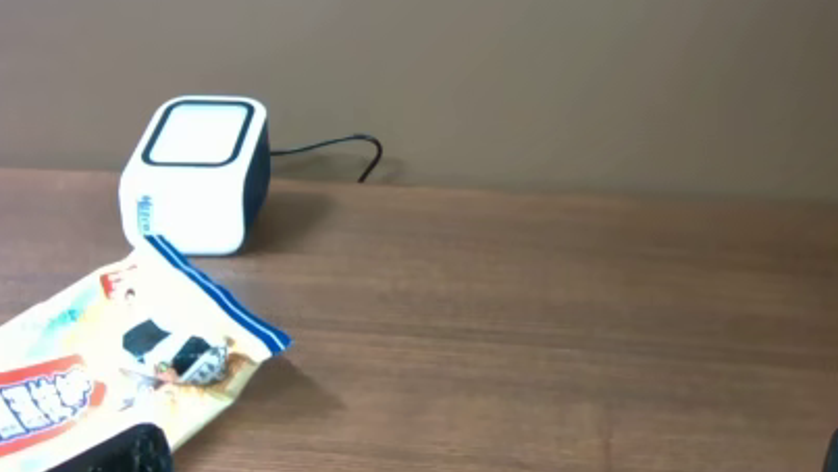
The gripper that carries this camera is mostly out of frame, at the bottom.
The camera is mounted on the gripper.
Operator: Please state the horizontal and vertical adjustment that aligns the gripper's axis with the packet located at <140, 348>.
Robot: Left by 18.1 centimeters, down by 13.1 centimeters.
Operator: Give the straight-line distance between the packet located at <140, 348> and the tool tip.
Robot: Approx. 30.3 centimeters.
